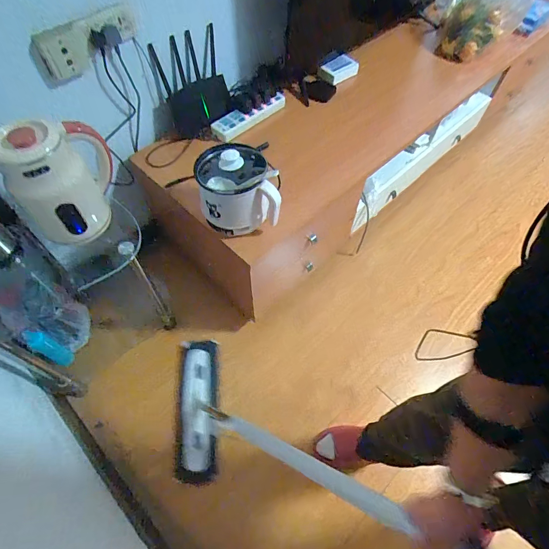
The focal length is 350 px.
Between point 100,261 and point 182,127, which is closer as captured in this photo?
point 100,261

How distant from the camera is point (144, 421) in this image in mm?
1026

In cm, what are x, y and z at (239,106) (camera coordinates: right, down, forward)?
(-11.5, -55.4, 117.8)

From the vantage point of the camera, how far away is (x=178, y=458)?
995 mm

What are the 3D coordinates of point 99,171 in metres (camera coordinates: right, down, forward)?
(-0.379, -0.225, 0.778)

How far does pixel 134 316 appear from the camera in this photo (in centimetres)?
110.2

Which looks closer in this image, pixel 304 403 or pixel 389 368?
pixel 304 403

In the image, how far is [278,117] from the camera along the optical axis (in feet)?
3.897

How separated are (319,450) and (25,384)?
78.0 centimetres

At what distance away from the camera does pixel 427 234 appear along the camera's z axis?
4.742ft

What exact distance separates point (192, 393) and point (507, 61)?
1.703m

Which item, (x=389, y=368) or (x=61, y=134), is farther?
(x=389, y=368)

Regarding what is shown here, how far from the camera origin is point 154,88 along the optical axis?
0.986m

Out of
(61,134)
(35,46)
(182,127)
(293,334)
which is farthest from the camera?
(293,334)

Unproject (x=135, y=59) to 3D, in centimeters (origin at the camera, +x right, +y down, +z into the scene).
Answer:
(-35.3, -54.7, 91.4)

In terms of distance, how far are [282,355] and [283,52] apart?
0.943m

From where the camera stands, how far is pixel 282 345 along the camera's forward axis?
1207 millimetres

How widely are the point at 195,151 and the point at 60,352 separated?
67.6 cm

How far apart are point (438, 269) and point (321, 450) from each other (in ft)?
2.759

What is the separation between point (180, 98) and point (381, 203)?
0.737 m

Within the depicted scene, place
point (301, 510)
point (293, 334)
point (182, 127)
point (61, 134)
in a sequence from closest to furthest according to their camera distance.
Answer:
1. point (61, 134)
2. point (301, 510)
3. point (182, 127)
4. point (293, 334)

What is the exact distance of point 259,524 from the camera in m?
0.931

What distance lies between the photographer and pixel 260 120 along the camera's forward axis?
1.121 m
